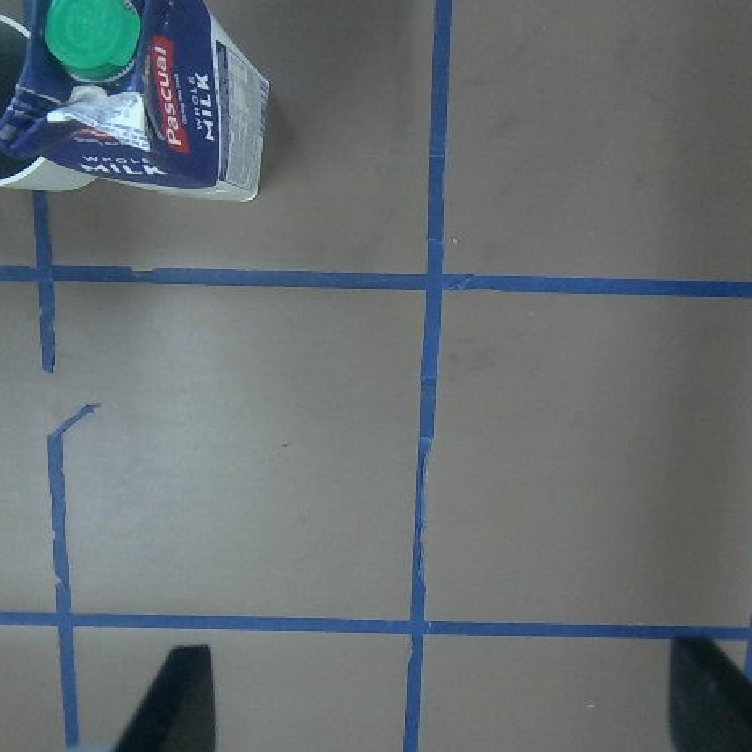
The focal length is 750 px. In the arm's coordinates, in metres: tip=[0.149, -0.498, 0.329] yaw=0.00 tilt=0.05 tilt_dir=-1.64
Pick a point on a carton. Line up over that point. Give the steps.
Carton: pixel (154, 105)
Spot straight below the gripper: (402, 403)
Gap right in the picture ≈ -0.095 m
Gap up in the picture ≈ 0.146 m
Picture right, in the arm's axes = (cos(yaw), sin(yaw)) = (cos(0.00), sin(0.00)) = (1.000, 0.000)
Picture up, in the arm's axes = (-sin(yaw), cos(yaw)) = (0.000, 1.000)
Move = gap right × picture right + gap up × picture up = -0.095 × (1.000, 0.000) + 0.146 × (0.000, 1.000) = (-0.095, 0.146) m
New position = tip + move = (0.149, -0.498) + (-0.095, 0.146) = (0.054, -0.352) m
Length of the move = √((-0.095)² + 0.146²) = 0.174 m
Lined up already (within 0.02 m)? 0.174 ≥ 0.02, so no
